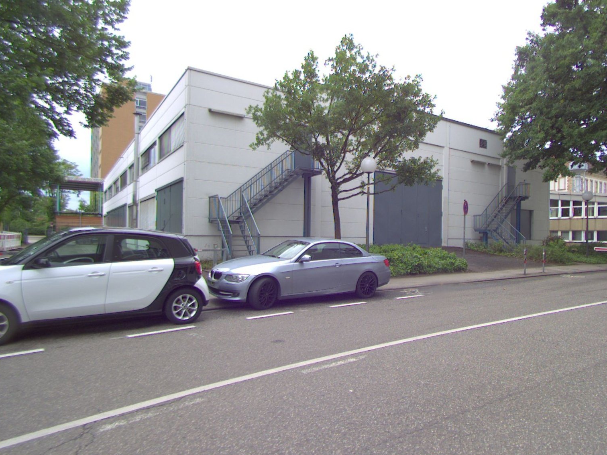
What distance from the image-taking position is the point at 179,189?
1713 cm

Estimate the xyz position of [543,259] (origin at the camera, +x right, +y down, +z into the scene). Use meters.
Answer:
(12.14, 1.57, 19.01)

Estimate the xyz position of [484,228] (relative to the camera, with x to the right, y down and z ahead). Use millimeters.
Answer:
(11977, 28, 25141)

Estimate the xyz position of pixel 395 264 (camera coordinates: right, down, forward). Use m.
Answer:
(3.24, 1.26, 13.68)

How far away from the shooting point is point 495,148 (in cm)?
2778

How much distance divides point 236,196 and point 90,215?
53040mm

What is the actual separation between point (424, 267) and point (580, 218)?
3603 centimetres

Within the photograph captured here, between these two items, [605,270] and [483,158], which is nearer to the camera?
[605,270]

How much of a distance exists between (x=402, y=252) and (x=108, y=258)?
10340mm

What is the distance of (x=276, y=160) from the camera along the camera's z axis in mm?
18907

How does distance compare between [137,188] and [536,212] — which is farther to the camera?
[536,212]

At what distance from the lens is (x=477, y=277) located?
1291 cm

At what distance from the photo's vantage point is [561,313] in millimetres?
6894

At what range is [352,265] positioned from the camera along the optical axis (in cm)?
930

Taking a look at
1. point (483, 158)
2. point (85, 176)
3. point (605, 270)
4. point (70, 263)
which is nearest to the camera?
point (70, 263)

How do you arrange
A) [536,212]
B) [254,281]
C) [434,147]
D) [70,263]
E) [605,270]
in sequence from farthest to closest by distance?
[536,212], [434,147], [605,270], [254,281], [70,263]

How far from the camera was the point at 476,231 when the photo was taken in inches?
1054

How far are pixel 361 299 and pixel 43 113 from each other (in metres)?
11.7

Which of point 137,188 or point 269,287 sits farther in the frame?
point 137,188

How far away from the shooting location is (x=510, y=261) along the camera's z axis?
58.1 feet

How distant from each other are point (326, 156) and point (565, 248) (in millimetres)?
15257

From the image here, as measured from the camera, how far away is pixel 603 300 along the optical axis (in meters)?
8.14

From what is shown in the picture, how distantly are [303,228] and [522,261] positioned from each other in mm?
10648
